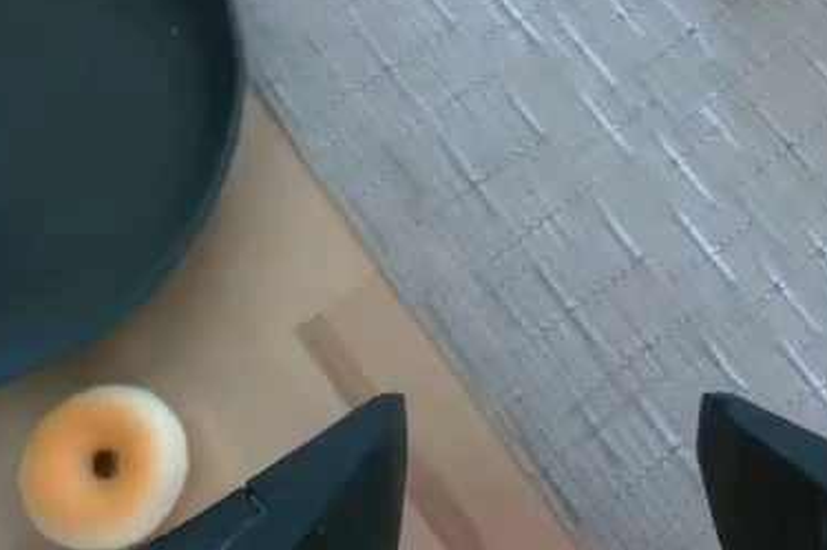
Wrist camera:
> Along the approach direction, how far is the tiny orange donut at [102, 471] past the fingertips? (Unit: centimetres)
9.2 cm.
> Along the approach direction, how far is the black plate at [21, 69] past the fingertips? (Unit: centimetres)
17.1 cm.
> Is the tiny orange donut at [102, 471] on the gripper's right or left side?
Left.
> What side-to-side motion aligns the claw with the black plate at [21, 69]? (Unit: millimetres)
Left: 181 mm.
